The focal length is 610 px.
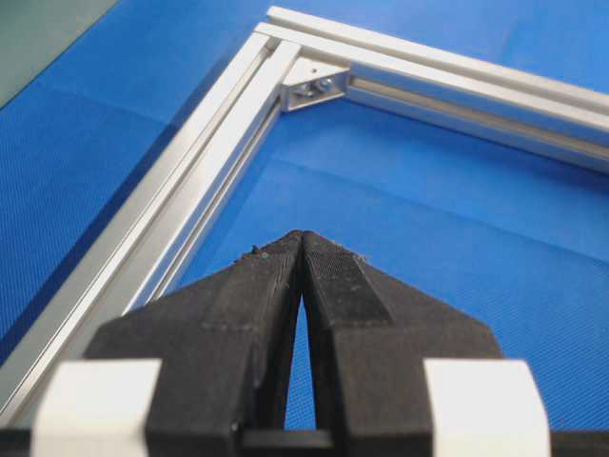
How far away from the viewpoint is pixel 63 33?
35.6 centimetres

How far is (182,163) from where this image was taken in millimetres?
265

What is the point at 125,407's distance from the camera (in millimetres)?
63

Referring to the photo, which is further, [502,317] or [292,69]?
[292,69]

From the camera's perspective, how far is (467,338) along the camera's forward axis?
0.073 meters

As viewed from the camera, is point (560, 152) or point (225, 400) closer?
point (225, 400)

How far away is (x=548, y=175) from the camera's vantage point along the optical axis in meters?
0.312

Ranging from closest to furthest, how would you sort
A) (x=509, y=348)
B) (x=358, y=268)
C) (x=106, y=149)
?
(x=358, y=268), (x=509, y=348), (x=106, y=149)

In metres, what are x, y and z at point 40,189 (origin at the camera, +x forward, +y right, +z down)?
(0.281, -0.118, -0.016)

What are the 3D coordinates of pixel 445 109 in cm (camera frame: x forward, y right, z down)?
(32.2, 8.1, -6.1)

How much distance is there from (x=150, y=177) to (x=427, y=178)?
5.35 inches

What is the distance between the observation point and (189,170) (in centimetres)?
26.5

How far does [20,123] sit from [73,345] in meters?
0.151

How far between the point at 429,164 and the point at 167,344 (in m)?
0.256

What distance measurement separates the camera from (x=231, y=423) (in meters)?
0.062

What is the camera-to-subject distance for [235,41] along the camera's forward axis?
1.201 feet

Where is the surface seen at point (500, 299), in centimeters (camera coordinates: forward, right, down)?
(26.0, 8.9, 3.2)

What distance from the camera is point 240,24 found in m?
0.378

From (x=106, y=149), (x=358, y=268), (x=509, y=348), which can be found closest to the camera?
(x=358, y=268)

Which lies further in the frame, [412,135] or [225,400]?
[412,135]

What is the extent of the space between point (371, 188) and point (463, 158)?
0.185 feet
